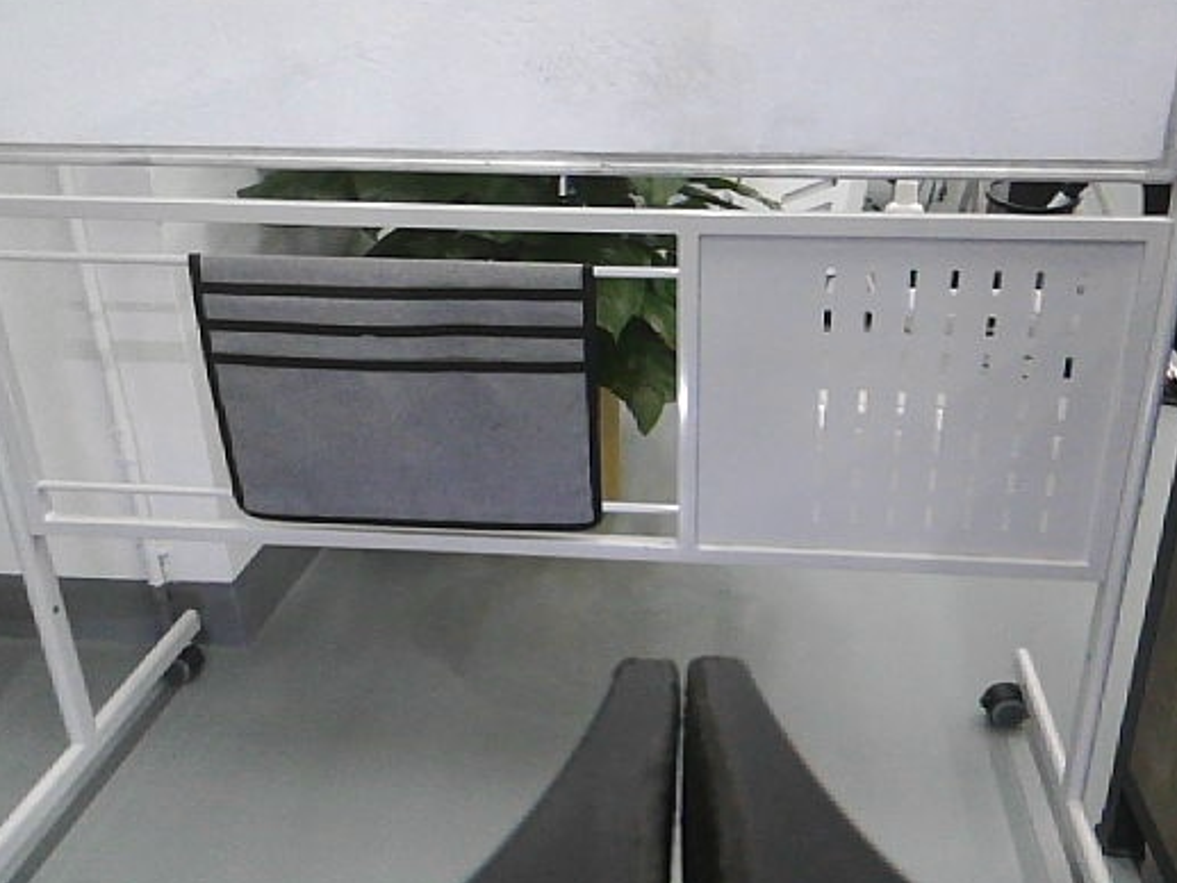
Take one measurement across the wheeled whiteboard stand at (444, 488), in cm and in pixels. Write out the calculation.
Physical size: about 120.9 cm
Edges: (1, 488), (1141, 488)
Size in pixels = 1141 - 1 = 1140 px
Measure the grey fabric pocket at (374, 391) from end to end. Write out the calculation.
Physical size: about 39.9 cm
Edges: (213, 389), (595, 395)
Size in pixels = sqrt((595 - 213)^2 + (395 - 389)^2) = 382 px
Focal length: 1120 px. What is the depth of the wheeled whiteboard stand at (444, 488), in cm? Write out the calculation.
Depth = focal length * physical size / size in pixels = 1120 * 120.9 / 1140 = 118.8 cm
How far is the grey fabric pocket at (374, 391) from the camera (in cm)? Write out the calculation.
Depth = focal length * physical size / size in pixels = 1120 * 39.9 / 382 = 117.0 cm
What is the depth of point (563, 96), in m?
1.018
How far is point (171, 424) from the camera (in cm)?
159.5
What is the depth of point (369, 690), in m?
1.658
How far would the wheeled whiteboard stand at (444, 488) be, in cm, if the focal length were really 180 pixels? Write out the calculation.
Depth = focal length * physical size / size in pixels = 180 * 120.9 / 1140 = 19.1 cm
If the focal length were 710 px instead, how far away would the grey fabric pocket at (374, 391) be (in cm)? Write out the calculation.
Depth = focal length * physical size / size in pixels = 710 * 39.9 / 382 = 74.2 cm
